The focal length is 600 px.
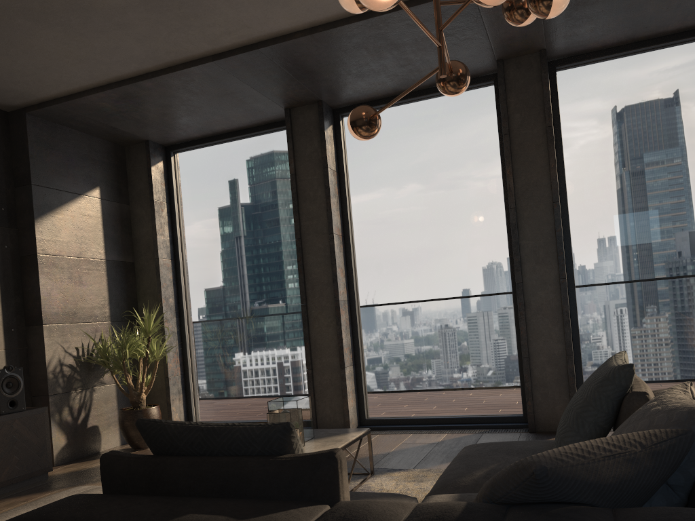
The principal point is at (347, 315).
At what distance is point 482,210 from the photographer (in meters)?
5.18

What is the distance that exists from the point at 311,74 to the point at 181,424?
3.81 m

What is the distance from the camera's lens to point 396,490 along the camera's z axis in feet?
11.4

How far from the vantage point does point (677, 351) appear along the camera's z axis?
4.68 metres

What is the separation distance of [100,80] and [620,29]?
3.98m

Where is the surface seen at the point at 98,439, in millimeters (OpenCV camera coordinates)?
(-2299, 1145, 5539)

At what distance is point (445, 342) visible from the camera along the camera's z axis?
5.32 metres

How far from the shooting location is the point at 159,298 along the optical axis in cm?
605

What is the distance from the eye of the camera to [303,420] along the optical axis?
11.7ft

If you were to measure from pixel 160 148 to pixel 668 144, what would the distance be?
472cm

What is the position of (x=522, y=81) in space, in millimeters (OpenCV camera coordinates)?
(1395, -1872, 4785)

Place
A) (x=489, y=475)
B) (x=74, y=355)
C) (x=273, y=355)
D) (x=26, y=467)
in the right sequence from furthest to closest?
1. (x=273, y=355)
2. (x=74, y=355)
3. (x=26, y=467)
4. (x=489, y=475)

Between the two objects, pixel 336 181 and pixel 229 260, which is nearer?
pixel 336 181

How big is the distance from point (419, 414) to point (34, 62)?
4124mm

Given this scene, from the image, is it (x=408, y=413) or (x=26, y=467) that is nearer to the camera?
(x=26, y=467)

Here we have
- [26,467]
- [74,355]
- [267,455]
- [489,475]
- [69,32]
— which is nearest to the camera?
[267,455]

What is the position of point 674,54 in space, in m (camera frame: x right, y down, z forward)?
(2.53, -2.02, 4.63)

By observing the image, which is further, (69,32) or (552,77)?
(552,77)

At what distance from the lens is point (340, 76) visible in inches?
192

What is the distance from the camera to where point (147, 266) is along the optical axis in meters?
6.13

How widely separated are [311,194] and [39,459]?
10.2ft

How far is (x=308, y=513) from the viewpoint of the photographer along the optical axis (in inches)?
56.3

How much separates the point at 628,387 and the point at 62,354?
464 cm
